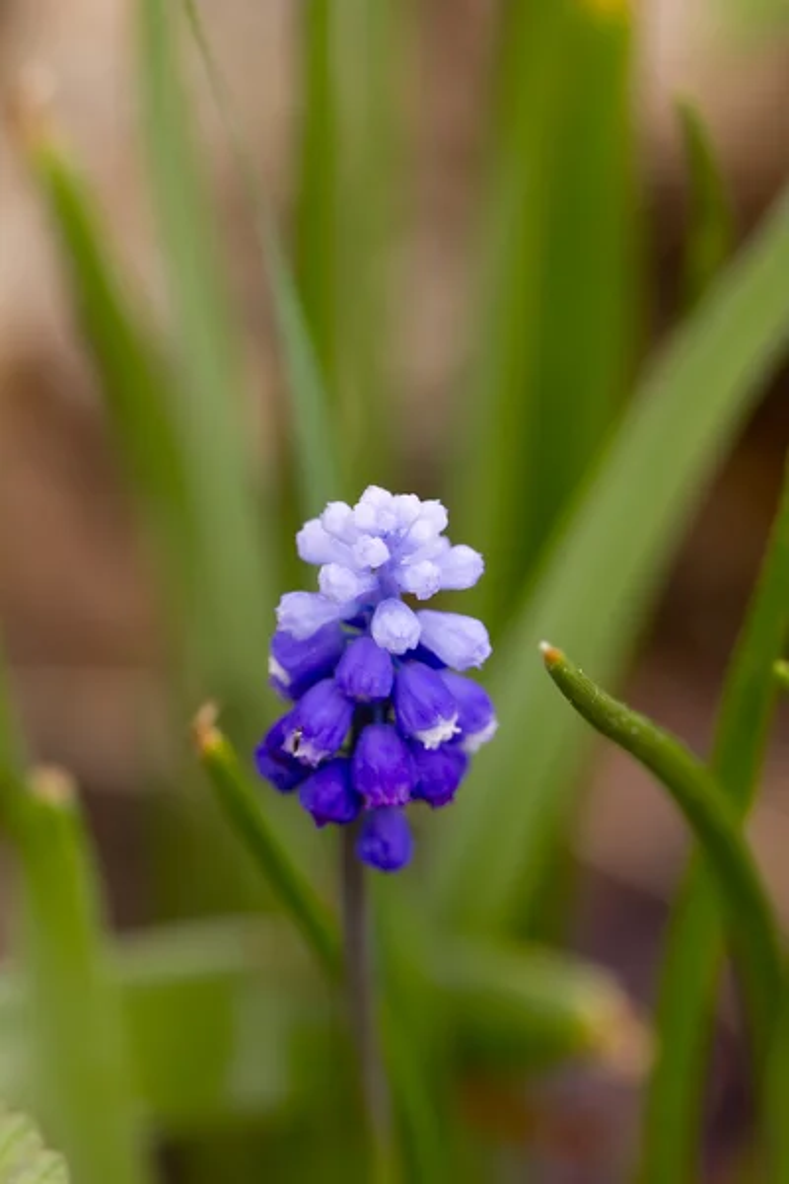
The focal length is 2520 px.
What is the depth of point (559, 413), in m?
0.300
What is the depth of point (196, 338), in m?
0.270
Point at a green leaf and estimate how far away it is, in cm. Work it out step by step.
Pixel: (121, 368)
Endpoints: (46, 139), (184, 612)
Size in pixels = sqrt((184 - 46)^2 + (612 - 139)^2) = 493 px
Actual size: about 5.5 cm
Depth = focal length * actual size / size in pixels = 2520 * 5.5 / 493 = 28.1 cm
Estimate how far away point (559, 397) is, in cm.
30.0
